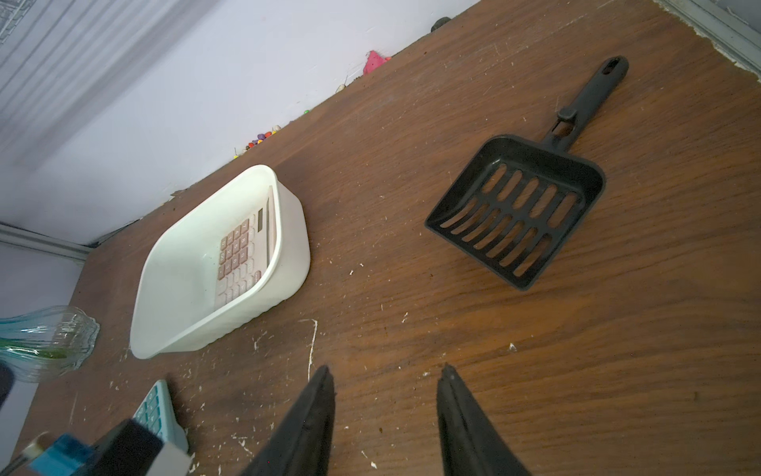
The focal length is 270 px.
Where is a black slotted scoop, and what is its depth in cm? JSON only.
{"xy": [524, 192], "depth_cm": 24.5}
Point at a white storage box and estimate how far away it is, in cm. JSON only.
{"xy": [170, 304], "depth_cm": 36.3}
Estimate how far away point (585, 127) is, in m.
0.24
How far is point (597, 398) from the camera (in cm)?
17.7
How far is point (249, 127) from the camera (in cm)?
49.5
